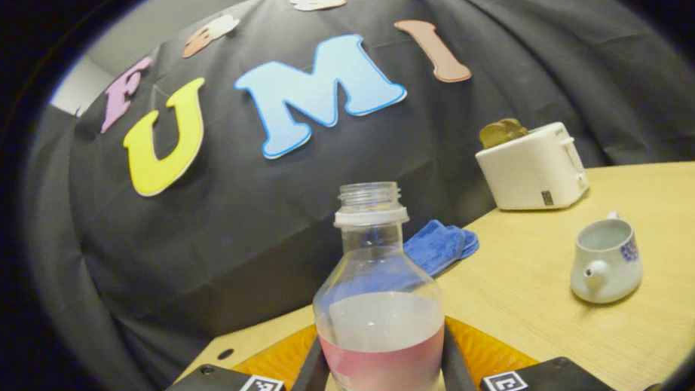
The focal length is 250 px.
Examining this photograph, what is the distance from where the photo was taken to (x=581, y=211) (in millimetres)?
302

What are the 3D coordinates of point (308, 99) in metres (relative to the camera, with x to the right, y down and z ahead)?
(-0.104, -0.278, 0.563)

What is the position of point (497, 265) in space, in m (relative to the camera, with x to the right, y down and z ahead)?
(0.256, 0.134, 0.337)

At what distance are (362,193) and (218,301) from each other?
675 mm

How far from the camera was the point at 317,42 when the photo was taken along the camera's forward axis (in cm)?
58.8

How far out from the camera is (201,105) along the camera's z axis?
0.568m

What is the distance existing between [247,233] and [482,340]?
0.563 meters

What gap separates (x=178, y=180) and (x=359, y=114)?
0.527 m

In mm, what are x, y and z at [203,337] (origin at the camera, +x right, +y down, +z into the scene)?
(-495, 501, 552)

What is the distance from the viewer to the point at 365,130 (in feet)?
1.883

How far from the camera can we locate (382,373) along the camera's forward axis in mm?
78

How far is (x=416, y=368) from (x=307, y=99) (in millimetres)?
622

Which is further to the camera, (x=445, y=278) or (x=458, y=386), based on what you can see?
(x=445, y=278)

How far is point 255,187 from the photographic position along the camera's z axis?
1.829 ft

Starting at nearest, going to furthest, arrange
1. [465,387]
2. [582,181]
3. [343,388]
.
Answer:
[465,387] → [343,388] → [582,181]

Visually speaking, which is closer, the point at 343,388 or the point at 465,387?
the point at 465,387

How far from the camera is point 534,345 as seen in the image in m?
0.139

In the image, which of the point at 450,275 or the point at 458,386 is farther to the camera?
the point at 450,275

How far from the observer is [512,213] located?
509 mm

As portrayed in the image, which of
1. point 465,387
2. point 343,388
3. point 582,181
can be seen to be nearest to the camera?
point 465,387

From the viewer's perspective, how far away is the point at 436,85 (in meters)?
0.600

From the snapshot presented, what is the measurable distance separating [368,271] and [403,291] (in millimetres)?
18

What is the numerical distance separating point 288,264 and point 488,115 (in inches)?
29.40
